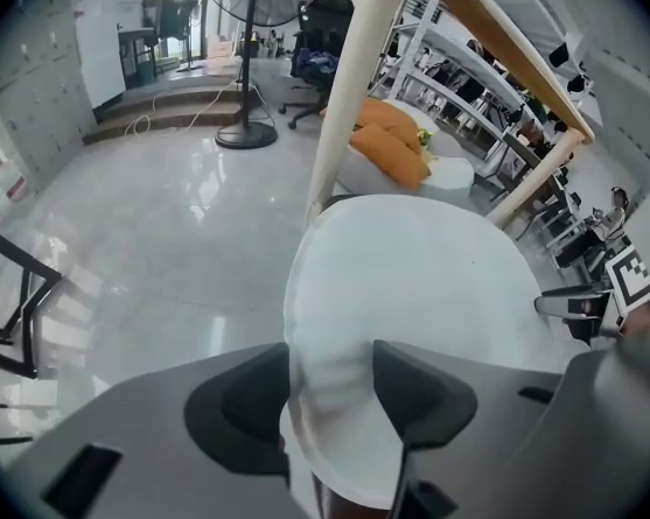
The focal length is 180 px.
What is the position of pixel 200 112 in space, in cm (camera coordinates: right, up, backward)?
(-110.0, 126.6, -107.9)

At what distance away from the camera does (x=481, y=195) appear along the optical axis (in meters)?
1.729

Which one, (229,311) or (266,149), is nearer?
(229,311)

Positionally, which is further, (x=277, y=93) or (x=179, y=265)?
(x=277, y=93)

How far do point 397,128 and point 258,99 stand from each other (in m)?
1.645

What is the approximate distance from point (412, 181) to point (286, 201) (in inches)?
24.57

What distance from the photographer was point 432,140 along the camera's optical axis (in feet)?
3.553

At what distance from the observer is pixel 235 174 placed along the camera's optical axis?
92.0cm

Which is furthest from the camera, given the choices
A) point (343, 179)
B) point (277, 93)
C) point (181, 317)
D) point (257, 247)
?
point (277, 93)

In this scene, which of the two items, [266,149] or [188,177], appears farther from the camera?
[266,149]

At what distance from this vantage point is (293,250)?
0.762m

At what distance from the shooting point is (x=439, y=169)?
85.8 cm

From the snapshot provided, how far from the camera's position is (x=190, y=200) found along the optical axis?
0.774 meters

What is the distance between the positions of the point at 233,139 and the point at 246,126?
0.165 metres

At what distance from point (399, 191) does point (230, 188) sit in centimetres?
89.2

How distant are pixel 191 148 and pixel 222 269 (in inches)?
41.10

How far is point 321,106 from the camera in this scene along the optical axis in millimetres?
1349

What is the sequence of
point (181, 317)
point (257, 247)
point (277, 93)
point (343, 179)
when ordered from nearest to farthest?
point (181, 317)
point (257, 247)
point (343, 179)
point (277, 93)

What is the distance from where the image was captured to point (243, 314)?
59.7 cm

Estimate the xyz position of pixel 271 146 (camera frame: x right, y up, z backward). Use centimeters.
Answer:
(-39.4, 81.7, -112.8)

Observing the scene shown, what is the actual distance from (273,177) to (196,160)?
0.567 meters

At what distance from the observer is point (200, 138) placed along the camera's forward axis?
1.049 meters

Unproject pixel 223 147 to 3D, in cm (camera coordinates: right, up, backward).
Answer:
(-72.0, 78.1, -102.7)
